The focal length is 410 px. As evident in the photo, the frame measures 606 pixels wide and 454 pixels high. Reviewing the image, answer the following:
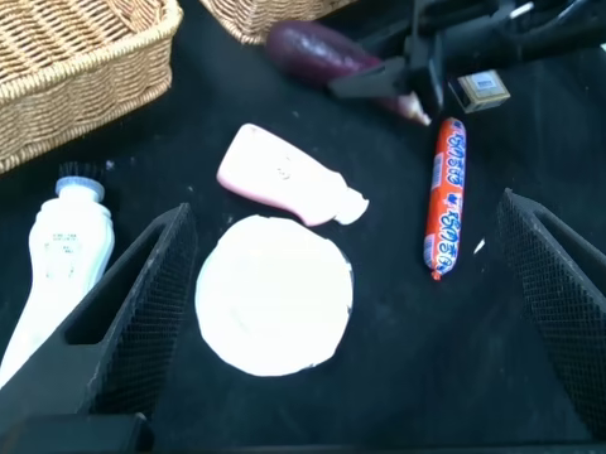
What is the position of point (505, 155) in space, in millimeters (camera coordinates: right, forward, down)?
(222, 439, -78)

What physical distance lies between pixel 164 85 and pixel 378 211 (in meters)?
0.20

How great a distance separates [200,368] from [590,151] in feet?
1.72

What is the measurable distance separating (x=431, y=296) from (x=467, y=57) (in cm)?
19.4

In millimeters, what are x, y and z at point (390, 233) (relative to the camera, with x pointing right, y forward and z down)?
(75, 345, 6)

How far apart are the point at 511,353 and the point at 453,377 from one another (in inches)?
2.63

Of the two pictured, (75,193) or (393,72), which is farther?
(393,72)

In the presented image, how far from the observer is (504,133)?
0.45 m

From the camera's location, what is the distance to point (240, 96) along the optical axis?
1.141 ft

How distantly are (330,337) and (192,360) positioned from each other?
87 millimetres

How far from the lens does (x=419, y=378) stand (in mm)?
303

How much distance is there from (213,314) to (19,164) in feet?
0.53

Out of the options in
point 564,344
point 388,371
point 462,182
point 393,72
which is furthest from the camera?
point 462,182

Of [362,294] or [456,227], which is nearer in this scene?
[362,294]

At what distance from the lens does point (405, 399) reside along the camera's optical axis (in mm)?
293

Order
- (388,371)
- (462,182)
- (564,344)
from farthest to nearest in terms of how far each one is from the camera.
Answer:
(462,182) → (388,371) → (564,344)

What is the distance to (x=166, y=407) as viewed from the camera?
241 millimetres

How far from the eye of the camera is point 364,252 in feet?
1.08

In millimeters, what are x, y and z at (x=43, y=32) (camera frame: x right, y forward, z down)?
(-189, 299, -143)

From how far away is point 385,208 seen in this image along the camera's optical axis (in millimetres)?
354

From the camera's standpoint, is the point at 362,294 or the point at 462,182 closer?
the point at 362,294

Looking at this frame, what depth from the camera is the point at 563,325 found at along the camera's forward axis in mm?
89

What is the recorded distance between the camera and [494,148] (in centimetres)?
43.7
